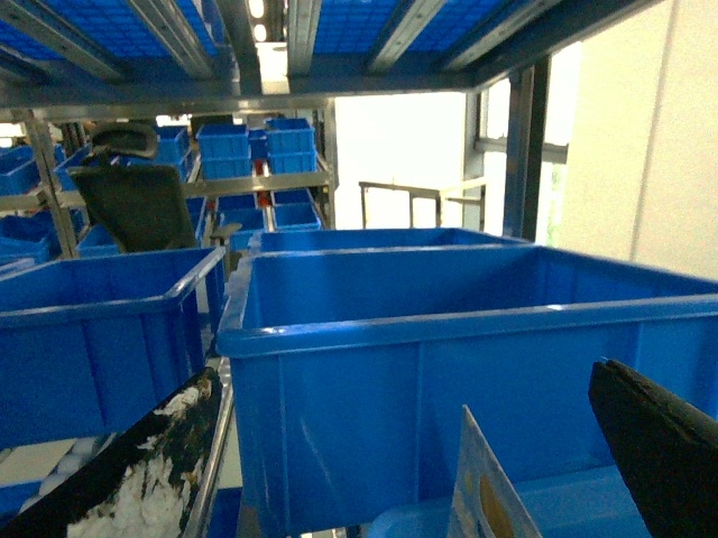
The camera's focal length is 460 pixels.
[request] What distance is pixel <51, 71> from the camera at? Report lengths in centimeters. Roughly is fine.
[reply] Around 76cm.
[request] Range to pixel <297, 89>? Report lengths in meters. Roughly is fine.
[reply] It's roughly 0.84m from the lens.
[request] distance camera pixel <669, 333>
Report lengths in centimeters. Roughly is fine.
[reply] Somewhere near 39cm.
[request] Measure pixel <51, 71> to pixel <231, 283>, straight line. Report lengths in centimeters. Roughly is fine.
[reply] I get 62cm.
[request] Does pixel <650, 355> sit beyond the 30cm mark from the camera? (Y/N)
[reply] Y.
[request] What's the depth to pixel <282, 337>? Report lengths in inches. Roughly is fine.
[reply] It's about 12in away.
